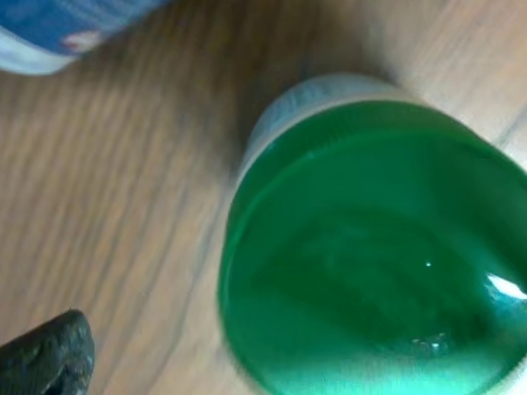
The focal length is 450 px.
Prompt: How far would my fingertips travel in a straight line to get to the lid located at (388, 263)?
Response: About 28mm from the lid located at (388, 263).

